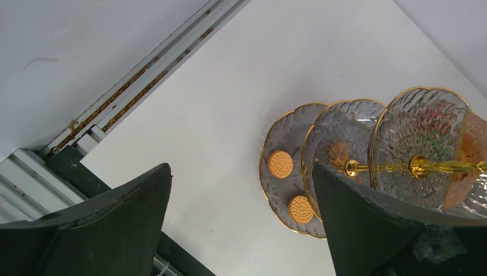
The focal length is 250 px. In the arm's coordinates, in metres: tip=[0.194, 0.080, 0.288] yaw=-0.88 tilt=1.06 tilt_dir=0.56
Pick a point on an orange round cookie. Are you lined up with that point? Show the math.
Orange round cookie: pixel (301, 213)
Where the gripper would land if lowered straight down: (205, 175)
Gap right in the picture: about 0.167 m
Gap up in the picture: about -0.064 m
Picture right, in the arm's axes = (cos(yaw), sin(yaw)) = (cos(-0.88), sin(-0.88)) = (0.637, -0.771)
Picture up, in the arm's axes = (-sin(yaw), cos(yaw)) = (0.771, 0.637)
Move = gap right * picture right + gap up * picture up = 0.167 * (0.637, -0.771) + (-0.064) * (0.771, 0.637) = (0.057, -0.170) m
Goal = tip + move = (0.194, 0.080) + (0.057, -0.170) = (0.251, -0.090) m
Distance to move = sqrt(0.057^2 + (-0.170)^2) = 0.179 m
Lined up (within 0.02 m)? 0.179 >= 0.02, so no
